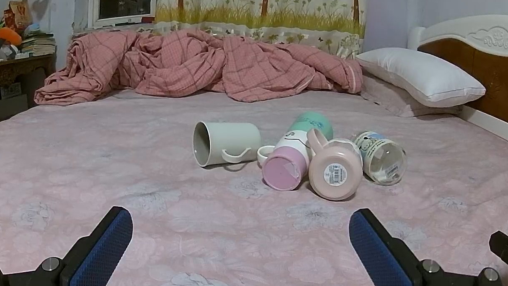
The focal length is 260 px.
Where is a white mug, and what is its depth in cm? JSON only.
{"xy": [230, 143], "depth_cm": 45.4}
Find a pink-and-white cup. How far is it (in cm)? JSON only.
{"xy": [284, 167], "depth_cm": 39.0}
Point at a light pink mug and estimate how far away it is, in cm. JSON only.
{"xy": [336, 169], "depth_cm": 35.6}
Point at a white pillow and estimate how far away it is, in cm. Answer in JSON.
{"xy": [420, 79], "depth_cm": 81.4}
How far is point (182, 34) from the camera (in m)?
1.106
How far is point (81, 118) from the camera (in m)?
0.709
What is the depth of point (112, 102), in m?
0.912
